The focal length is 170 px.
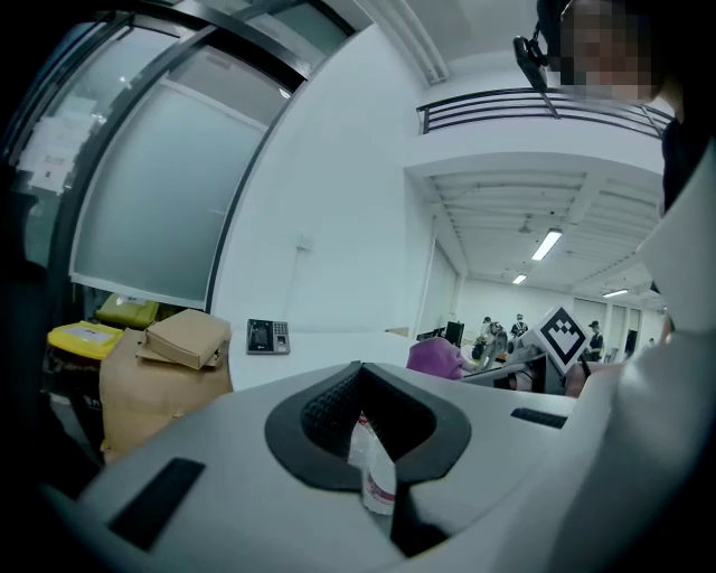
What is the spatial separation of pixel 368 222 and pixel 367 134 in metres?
0.759

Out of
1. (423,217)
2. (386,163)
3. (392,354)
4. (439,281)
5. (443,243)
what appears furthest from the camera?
(439,281)

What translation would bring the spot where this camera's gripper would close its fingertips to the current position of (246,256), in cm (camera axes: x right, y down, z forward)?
(-51.0, -17.9, 56.1)

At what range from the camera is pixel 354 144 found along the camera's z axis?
103.1 centimetres

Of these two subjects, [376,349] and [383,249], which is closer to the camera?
[376,349]

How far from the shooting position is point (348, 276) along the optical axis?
118.5 centimetres

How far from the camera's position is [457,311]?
4771 mm

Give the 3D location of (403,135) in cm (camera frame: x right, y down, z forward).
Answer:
(50.6, -169.3, 151.6)

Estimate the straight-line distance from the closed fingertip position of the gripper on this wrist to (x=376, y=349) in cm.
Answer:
83.0

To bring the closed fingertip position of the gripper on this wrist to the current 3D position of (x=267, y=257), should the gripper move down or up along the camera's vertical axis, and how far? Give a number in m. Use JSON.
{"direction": "up", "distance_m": 0.183}

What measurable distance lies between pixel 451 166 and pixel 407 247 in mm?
973

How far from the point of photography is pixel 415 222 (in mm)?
1944

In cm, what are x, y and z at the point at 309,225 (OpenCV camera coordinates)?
(-27.6, -33.2, 89.5)

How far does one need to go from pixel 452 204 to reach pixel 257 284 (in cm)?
281.9

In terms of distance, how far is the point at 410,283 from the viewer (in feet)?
6.665

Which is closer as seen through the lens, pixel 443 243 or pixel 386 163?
pixel 386 163

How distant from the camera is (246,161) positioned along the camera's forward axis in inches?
31.97

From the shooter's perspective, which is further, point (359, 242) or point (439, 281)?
point (439, 281)

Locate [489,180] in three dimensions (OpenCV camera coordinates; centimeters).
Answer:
(158.9, -126.8, 155.4)

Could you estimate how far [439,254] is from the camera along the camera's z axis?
3508 millimetres

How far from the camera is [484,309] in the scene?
428.0cm

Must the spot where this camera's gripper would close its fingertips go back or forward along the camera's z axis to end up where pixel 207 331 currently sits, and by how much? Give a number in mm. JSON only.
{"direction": "forward", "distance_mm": 335}

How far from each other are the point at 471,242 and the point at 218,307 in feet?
14.465

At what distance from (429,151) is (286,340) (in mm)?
2010

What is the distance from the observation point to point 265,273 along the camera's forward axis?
2.478 ft

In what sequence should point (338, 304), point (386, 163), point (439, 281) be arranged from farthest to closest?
point (439, 281), point (386, 163), point (338, 304)

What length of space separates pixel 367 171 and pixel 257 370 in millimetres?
1414
